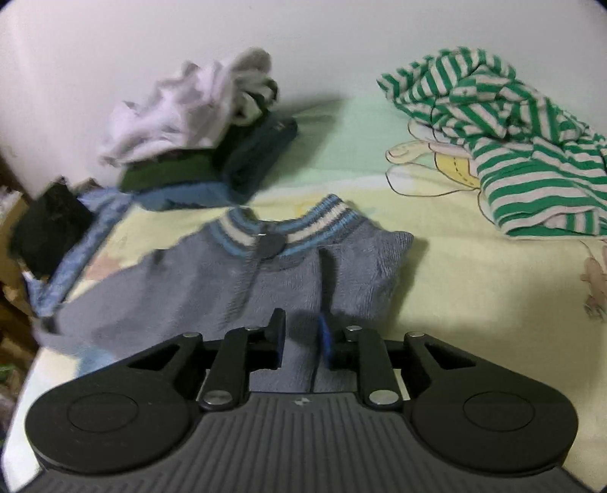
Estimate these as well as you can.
i need the depth for the spot at (286, 94)
A. 9.3 in
B. 17.5 in
C. 32.7 in
D. 61.3 in
B
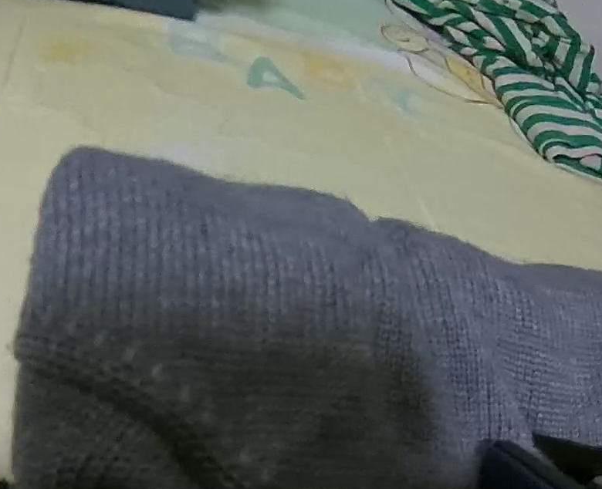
i need the depth for the spot at (82, 112)
A. 9.5 in
B. 5.6 in
C. 16.0 in
A
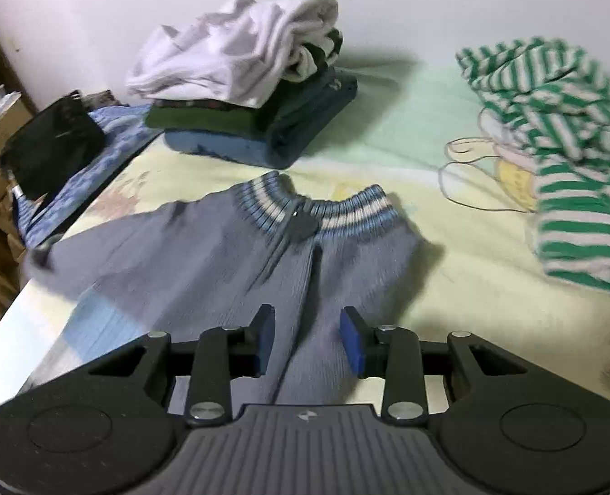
i need the depth for the spot at (475, 177)
A. 19.4 in
B. 3.3 in
C. 10.7 in
D. 5.9 in
C
